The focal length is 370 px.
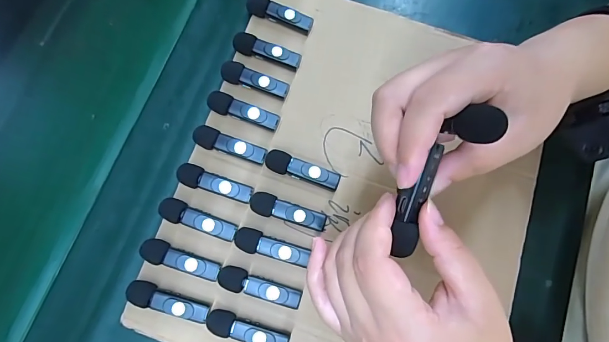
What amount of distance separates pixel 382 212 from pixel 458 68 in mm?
82

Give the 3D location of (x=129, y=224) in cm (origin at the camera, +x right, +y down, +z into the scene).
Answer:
(-14.9, 4.6, 31.5)

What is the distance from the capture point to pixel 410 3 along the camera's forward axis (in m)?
0.37

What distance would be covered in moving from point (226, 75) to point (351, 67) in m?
0.12

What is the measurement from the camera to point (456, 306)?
0.612 ft

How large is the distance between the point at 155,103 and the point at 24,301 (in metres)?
0.20

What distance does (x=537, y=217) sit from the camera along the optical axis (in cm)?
31.9

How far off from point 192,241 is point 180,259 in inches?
0.87

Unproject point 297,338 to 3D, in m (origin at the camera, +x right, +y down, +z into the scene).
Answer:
(-0.006, 0.134, 0.294)

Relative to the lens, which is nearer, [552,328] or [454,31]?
[552,328]

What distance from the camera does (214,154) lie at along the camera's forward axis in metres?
0.33

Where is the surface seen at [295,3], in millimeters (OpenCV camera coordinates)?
(-9, -169, 371)

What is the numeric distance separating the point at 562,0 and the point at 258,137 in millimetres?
333

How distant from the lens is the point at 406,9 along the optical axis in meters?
0.37

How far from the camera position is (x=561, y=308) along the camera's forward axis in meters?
0.30

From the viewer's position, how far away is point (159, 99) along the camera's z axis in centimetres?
34.6

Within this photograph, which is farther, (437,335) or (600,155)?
(600,155)

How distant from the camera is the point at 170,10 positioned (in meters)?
0.38

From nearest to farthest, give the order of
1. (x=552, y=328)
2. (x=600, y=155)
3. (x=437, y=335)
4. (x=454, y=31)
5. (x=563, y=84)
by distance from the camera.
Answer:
(x=437, y=335), (x=563, y=84), (x=600, y=155), (x=552, y=328), (x=454, y=31)

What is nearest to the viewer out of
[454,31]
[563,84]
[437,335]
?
[437,335]

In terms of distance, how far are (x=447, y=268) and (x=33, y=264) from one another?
342 millimetres

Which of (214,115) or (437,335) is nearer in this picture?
(437,335)

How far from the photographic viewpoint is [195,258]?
0.29 m
